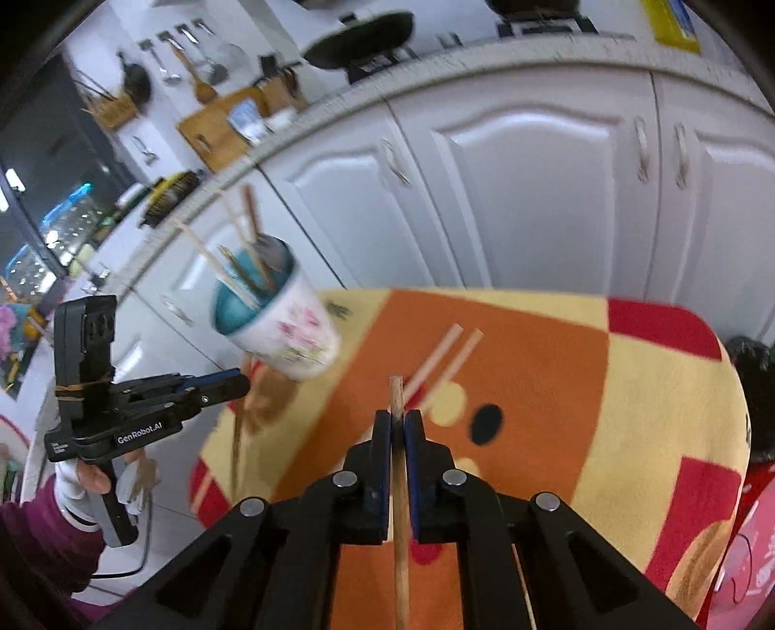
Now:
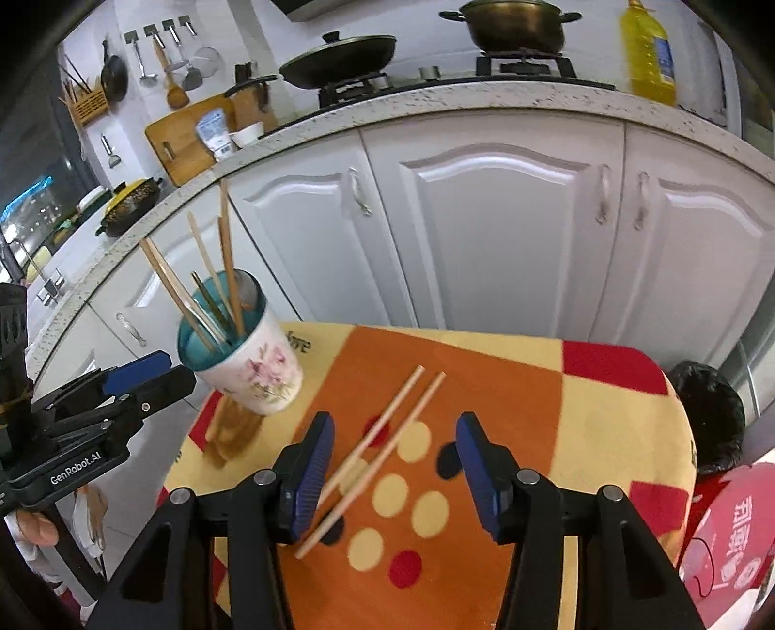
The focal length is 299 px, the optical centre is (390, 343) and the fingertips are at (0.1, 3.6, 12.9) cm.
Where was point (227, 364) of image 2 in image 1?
[258, 326]
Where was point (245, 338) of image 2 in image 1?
[273, 298]
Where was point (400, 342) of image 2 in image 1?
[435, 302]
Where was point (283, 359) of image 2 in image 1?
[316, 322]
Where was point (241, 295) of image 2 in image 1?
[267, 258]
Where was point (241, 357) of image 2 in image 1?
[271, 319]
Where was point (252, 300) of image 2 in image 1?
[281, 263]
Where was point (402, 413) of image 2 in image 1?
[437, 374]
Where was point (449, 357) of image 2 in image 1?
[485, 315]
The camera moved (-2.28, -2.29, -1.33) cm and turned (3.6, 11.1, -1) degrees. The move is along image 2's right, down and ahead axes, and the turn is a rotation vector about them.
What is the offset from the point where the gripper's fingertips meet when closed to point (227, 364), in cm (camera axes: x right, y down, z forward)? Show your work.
Match in image 1: (258, 326)
Lens distortion: too large to triangulate
Estimated depth: about 25.3 cm
Right of the camera: about -15.4 cm
Down from the camera: about 1.9 cm
Offset = (right, down, depth) - fingertips = (-15.4, 1.9, 25.3) - (0.1, 3.6, 12.9) = (-15.5, -1.7, 12.4) cm
Between the fingers? no
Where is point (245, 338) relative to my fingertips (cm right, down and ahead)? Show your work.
Match in image 1: (273, 298)
Lens distortion: too large to triangulate
Estimated depth: about 25.9 cm
Right of the camera: about -13.7 cm
Down from the camera: about -0.5 cm
Offset = (right, down, depth) - fingertips = (-13.7, -0.5, 25.9) - (0.1, 3.6, 12.9) = (-13.8, -4.1, 13.0) cm
Between the fingers? no
